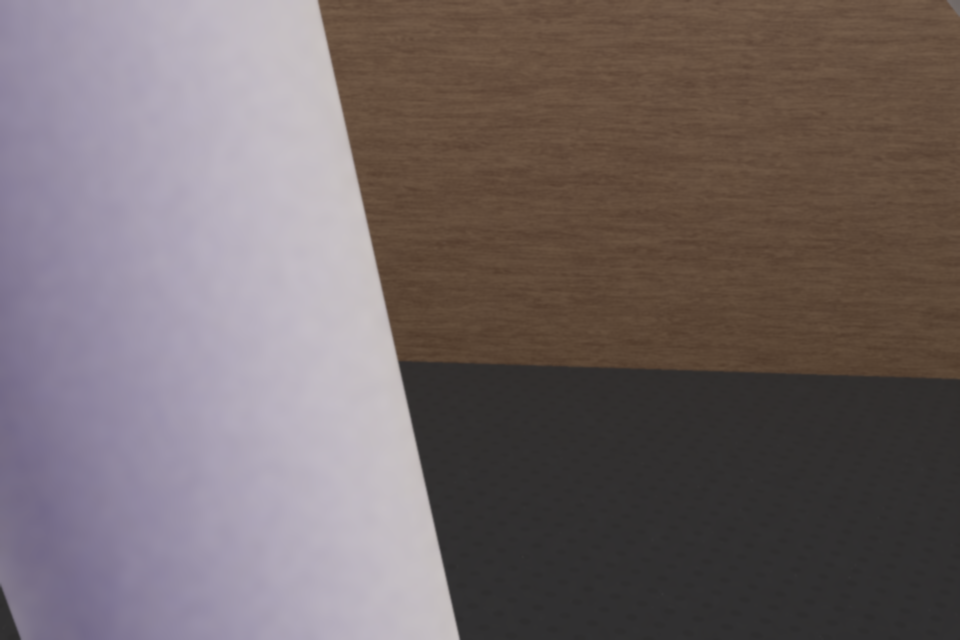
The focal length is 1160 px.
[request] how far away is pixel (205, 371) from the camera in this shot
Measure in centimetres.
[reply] around 18 cm
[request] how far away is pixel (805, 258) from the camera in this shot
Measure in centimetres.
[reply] around 324 cm
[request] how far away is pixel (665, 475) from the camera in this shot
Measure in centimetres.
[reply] around 265 cm
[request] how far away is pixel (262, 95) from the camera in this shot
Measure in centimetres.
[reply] around 17 cm
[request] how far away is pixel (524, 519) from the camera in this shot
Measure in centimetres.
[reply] around 243 cm
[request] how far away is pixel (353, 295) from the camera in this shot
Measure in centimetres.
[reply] around 19 cm
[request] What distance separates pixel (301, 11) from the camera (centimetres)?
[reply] around 19 cm
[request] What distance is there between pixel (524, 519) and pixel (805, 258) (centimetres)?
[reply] around 129 cm
